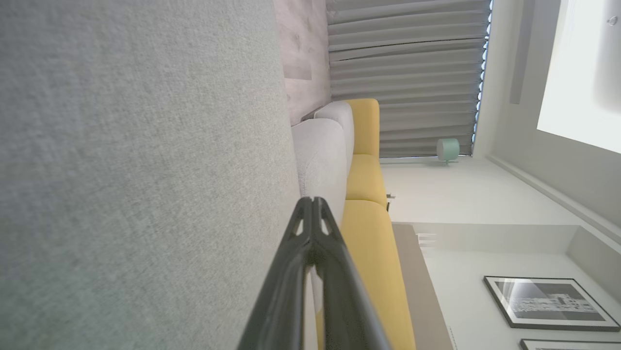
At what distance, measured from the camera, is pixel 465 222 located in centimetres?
189.6

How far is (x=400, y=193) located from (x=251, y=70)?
8.101 feet

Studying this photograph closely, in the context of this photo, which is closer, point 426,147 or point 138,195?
point 138,195

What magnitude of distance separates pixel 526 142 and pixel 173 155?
142.55 inches

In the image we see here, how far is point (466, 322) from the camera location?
1.390 m

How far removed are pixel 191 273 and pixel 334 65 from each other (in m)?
3.641

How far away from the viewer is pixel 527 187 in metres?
2.370

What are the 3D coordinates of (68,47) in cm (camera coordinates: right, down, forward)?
(-9.7, -5.5, 8.9)

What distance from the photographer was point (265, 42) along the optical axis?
292 mm

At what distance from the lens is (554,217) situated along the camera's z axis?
72.41 inches

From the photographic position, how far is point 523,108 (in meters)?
2.671

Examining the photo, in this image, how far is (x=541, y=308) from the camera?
1.399 metres

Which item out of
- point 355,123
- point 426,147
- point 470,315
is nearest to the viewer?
point 470,315

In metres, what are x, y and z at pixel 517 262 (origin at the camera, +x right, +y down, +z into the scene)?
(1.630, 0.608, 1.792)

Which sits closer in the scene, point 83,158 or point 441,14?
point 83,158

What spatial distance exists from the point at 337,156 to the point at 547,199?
2.338 metres

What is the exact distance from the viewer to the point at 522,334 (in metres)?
1.279

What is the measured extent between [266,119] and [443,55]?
365.6cm

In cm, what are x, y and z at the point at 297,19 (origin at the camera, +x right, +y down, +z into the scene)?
(-9.6, -121.7, 171.0)

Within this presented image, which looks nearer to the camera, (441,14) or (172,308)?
(172,308)

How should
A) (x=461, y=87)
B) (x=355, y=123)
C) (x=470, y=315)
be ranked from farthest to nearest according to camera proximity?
(x=461, y=87), (x=355, y=123), (x=470, y=315)

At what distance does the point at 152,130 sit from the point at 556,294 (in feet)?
7.589

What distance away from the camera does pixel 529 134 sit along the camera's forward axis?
2.595 meters
